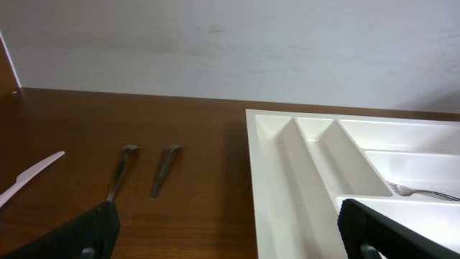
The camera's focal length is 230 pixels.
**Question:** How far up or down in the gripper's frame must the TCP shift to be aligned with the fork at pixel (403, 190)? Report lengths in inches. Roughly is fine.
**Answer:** down by 7

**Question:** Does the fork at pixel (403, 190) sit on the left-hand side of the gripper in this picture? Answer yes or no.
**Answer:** no

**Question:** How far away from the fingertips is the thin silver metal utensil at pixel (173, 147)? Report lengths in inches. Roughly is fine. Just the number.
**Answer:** 13

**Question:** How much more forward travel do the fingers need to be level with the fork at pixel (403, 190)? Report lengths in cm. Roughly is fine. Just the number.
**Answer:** 21

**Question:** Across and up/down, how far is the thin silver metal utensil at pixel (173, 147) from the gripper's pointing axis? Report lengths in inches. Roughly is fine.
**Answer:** left by 4, then down by 6

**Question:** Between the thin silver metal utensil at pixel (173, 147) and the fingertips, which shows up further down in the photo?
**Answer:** the fingertips

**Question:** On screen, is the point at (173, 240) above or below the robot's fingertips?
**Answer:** below

